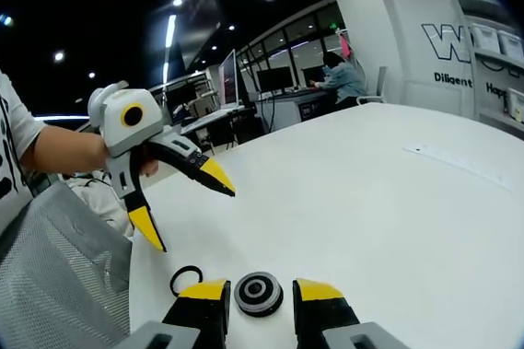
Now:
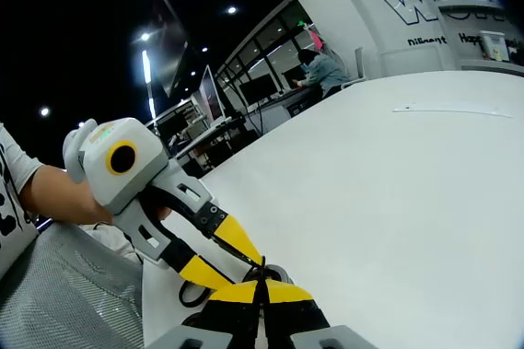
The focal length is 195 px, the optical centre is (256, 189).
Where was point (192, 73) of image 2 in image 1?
[214, 47]
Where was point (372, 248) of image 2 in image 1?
[352, 282]
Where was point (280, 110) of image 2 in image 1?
[291, 106]
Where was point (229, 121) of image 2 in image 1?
[241, 109]
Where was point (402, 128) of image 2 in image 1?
[408, 170]
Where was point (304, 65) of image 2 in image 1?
[326, 68]
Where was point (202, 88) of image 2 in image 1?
[221, 68]
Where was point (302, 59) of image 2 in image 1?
[326, 62]
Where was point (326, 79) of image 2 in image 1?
[344, 87]
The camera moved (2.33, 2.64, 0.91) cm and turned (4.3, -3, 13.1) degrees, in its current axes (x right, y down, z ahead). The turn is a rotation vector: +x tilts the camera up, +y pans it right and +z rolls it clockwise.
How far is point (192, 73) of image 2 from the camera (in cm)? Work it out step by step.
Same point in image 1: (214, 47)
Lens distortion: too large to triangulate
Depth by eye ≈ 382.3 cm
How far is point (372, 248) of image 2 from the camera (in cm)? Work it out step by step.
Same point in image 1: (352, 282)
Lens distortion: too large to triangulate
Depth by eye ≈ 12.6 cm
